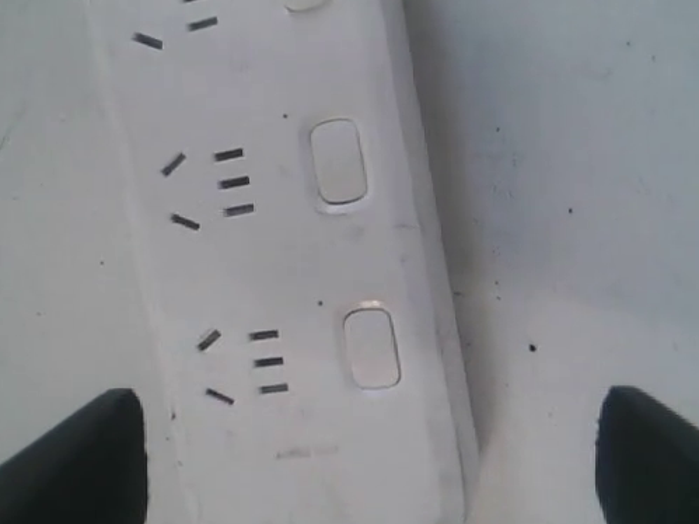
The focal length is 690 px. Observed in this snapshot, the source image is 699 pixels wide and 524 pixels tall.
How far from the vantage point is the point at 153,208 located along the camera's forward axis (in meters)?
0.165

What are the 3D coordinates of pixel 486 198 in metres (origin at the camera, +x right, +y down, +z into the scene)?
(0.034, -0.016, 0.167)

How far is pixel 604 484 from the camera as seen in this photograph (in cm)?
11.6

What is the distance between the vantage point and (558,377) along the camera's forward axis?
0.167m

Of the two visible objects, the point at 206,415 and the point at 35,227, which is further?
the point at 35,227

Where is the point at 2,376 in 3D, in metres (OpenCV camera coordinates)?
(-0.109, 0.036, 0.221)

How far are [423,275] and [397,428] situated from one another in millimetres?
34

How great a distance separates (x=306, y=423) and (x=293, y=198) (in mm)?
52

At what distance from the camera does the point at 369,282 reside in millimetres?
151

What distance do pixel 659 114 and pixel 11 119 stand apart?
0.180 metres

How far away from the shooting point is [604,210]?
16.0 centimetres

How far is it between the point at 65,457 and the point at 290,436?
74 mm

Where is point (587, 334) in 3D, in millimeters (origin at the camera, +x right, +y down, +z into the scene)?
(57, 17, 164)

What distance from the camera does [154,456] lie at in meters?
0.207

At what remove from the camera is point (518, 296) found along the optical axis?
6.61 inches

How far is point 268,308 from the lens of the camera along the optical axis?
0.159 metres

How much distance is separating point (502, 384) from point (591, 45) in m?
0.083

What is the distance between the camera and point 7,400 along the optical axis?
0.221 metres

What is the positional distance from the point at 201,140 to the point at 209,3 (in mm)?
30

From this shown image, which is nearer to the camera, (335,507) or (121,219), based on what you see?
(335,507)

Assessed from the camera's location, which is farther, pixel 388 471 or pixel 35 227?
pixel 35 227
